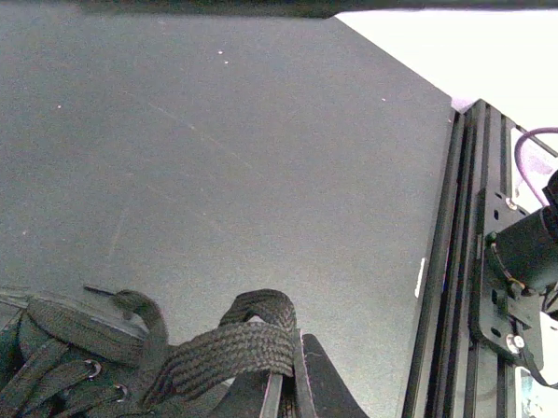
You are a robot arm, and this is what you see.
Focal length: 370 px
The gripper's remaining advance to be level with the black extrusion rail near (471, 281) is 207 millimeters.
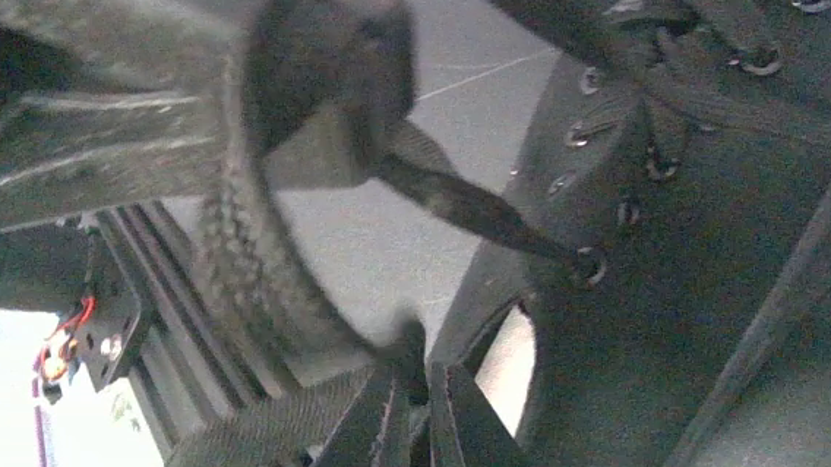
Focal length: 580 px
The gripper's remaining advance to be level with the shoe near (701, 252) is 38 millimeters.
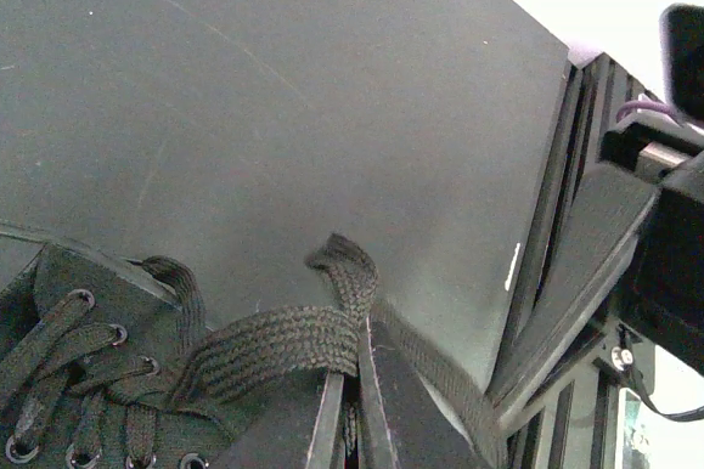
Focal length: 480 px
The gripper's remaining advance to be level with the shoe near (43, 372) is 32 millimeters.
